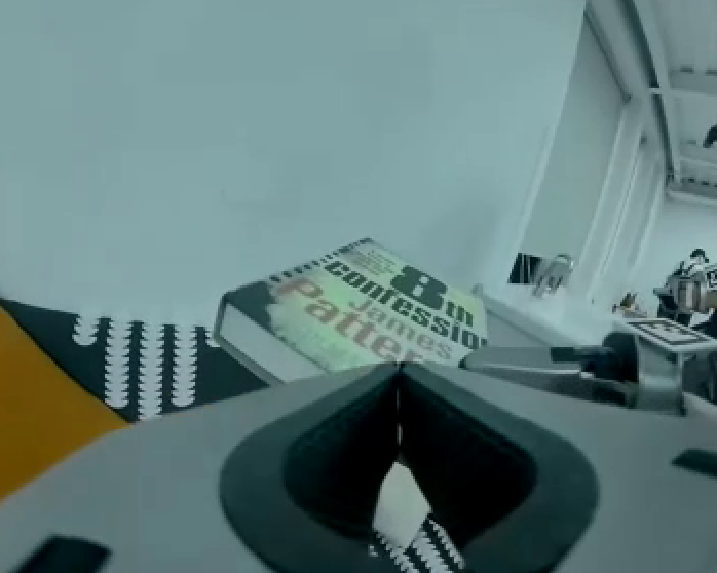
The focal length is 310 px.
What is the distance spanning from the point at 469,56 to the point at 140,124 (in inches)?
32.89

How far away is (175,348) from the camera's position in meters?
0.549

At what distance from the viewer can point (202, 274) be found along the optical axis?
2.019ft

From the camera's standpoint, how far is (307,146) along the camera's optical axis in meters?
0.610

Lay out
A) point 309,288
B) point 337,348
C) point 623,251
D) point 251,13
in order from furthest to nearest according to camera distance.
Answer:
point 623,251 → point 251,13 → point 309,288 → point 337,348

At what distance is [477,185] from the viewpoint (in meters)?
0.943

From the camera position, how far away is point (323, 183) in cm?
66.9

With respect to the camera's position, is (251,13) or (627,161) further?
(627,161)

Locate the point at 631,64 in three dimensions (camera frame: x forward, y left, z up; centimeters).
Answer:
(146.2, -216.0, 166.4)

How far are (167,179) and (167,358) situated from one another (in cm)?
31.7

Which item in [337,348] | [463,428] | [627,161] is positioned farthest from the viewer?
[627,161]

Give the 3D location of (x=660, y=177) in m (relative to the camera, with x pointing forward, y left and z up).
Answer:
(3.007, -4.299, 1.338)

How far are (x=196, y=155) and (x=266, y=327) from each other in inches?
18.83

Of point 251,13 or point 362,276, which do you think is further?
point 251,13

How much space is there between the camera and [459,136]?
2.641ft

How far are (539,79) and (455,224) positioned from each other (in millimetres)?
685

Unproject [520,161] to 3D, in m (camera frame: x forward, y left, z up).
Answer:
(1.010, -0.619, 0.463)

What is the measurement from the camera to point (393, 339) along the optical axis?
0.232 meters

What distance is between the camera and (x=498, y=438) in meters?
0.066

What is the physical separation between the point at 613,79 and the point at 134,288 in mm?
2957

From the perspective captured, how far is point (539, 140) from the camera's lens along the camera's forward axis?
40.38 inches

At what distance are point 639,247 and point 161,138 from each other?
496.4cm

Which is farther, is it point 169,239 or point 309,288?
point 169,239
